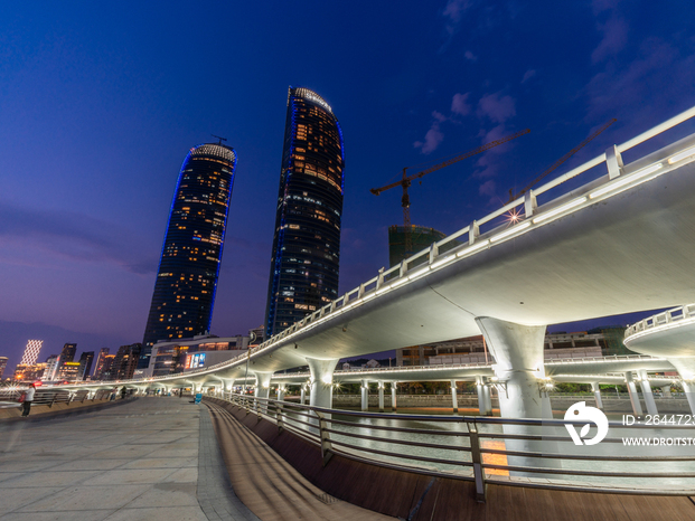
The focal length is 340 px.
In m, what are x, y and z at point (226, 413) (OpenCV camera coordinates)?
(-8.35, 10.68, 24.39)

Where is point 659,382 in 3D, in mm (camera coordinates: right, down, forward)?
(62082, 24381, 64826)

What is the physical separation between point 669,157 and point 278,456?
42.4ft

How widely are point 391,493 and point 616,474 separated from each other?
302 centimetres

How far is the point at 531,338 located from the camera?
1948cm

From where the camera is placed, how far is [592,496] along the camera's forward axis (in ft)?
13.4

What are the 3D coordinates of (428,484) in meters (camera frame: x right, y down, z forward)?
(1.18, 3.25, 4.89)

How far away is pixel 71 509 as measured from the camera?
4.97m

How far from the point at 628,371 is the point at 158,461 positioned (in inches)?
2754

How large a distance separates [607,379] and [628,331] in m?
39.4

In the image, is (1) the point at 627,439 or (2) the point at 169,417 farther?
(2) the point at 169,417

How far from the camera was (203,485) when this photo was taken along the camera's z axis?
237 inches

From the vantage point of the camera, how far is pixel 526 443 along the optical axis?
16.5 meters

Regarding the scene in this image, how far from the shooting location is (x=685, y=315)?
24.5 m

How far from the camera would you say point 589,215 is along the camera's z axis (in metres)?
10.5

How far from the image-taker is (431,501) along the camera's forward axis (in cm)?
468

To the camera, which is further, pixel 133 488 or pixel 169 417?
pixel 169 417

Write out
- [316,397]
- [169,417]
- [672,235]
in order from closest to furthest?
[672,235] → [169,417] → [316,397]

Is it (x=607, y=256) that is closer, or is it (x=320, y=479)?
(x=320, y=479)

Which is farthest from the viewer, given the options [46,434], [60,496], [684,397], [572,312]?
[684,397]

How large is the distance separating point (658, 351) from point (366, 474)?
43.8 m

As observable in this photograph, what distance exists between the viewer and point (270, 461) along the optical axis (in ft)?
27.6

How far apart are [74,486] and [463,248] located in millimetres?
13857
